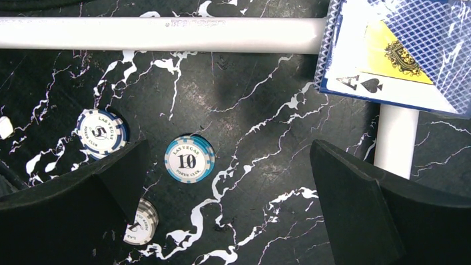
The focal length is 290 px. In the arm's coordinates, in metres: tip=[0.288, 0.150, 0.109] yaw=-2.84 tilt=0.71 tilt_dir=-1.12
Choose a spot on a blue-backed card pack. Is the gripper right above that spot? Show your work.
Blue-backed card pack: pixel (412, 42)
Going straight down, the gripper lands at: (243, 111)
Error right in the picture ~ 0.102 m
Error up in the picture ~ 0.053 m
Picture right, in the arm's axes = (cos(yaw), sin(yaw)) = (cos(-2.84), sin(-2.84)) = (-0.955, -0.297)
Picture up, in the arm's axes = (-sin(yaw), cos(yaw)) = (0.297, -0.955)
Move = error right * picture right + error up * picture up = 0.102 * (-0.955, -0.297) + 0.053 * (0.297, -0.955) = (-0.082, -0.081) m
Goal = tip + move = (0.288, 0.150) + (-0.082, -0.081) = (0.206, 0.069) m
Distance to move = sqrt((-0.082)**2 + (-0.081)**2) = 0.115 m
Lined up (within 0.02 m)? 0.115 >= 0.02, so no
